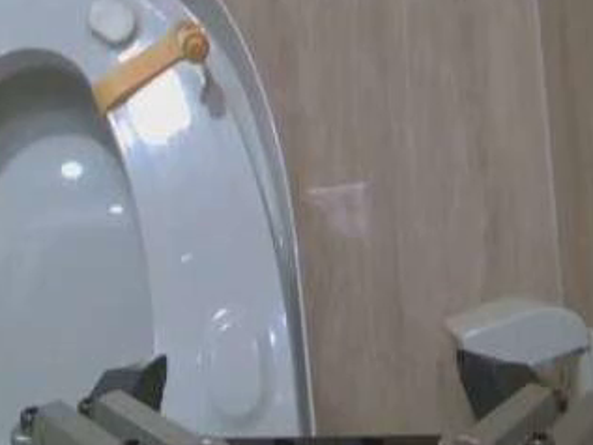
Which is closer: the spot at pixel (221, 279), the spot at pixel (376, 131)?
The spot at pixel (221, 279)

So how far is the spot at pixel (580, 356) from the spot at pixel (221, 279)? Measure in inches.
14.5 inches

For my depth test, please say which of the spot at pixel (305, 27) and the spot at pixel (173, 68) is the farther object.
The spot at pixel (305, 27)

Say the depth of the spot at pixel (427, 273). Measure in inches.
26.8 inches

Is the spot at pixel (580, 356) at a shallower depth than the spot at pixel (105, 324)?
Nope

